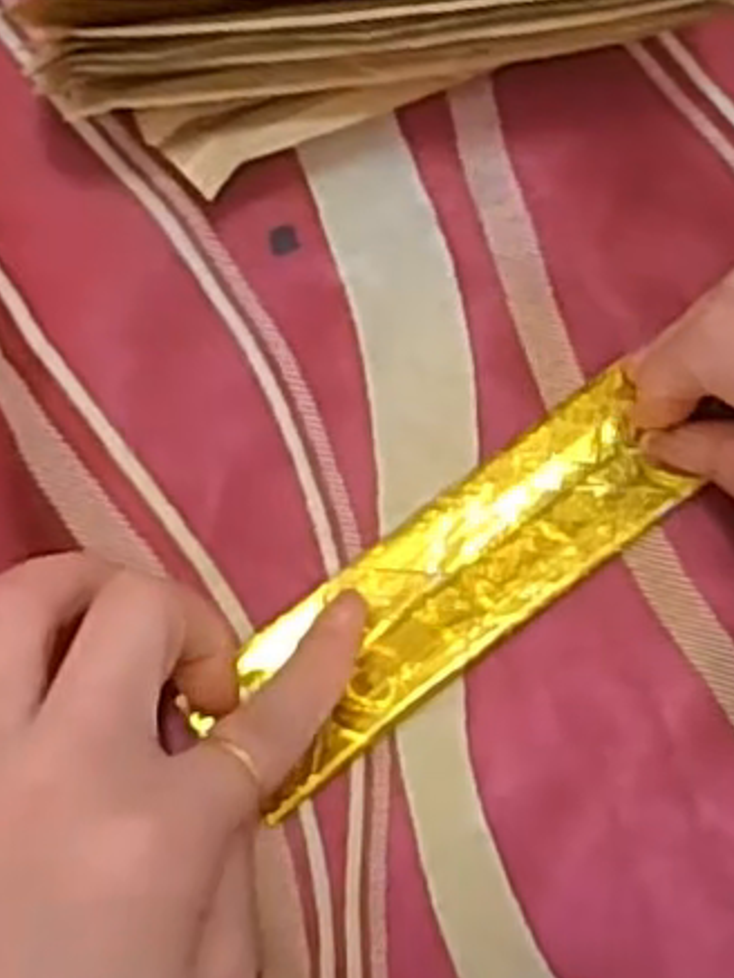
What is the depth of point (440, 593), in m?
0.32
